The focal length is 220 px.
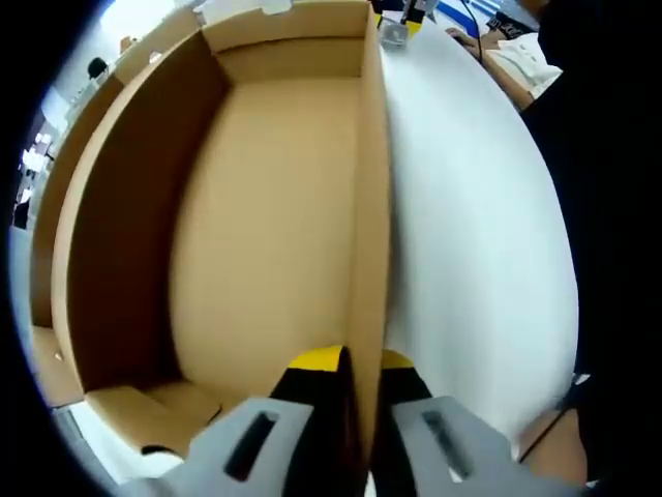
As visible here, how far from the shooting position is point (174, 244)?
5.14 inches

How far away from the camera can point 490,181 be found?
0.153 metres

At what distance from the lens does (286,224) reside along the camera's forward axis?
0.449ft

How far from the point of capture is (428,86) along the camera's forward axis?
172 mm

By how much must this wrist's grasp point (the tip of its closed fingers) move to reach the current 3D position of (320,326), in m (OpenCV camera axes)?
(-0.013, -0.005, 0.002)

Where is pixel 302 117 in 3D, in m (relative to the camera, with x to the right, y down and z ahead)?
(-0.036, -0.112, 0.154)

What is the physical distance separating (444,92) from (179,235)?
0.946ft

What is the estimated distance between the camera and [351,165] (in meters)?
0.147

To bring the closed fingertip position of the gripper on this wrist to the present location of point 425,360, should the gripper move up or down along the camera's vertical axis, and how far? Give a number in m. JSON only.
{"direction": "down", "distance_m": 0.022}

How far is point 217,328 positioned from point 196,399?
5.5 centimetres

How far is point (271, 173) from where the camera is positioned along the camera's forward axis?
0.470ft

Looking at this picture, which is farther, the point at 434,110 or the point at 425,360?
the point at 434,110

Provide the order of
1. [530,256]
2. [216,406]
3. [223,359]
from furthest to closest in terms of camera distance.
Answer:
[530,256]
[223,359]
[216,406]

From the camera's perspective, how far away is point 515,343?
0.128 metres

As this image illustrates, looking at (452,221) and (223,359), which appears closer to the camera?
(223,359)

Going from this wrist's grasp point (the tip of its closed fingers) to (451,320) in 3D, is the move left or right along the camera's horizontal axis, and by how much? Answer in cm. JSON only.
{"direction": "right", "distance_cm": 7.4}

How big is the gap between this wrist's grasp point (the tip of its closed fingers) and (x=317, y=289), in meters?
0.032

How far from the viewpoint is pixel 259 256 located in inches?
5.21

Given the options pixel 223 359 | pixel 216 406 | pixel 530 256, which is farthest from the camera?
pixel 530 256

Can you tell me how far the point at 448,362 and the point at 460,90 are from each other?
0.278 meters

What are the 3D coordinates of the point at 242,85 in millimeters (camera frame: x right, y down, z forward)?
(-111, -178, 162)

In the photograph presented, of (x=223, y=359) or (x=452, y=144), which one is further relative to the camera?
(x=452, y=144)

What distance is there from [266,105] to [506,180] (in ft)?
0.760

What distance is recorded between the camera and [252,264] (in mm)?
131

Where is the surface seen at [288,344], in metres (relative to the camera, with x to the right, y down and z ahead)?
(-0.036, 0.057, 0.123)

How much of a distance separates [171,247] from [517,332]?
11.38 inches

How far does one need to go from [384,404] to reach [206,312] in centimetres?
12.6
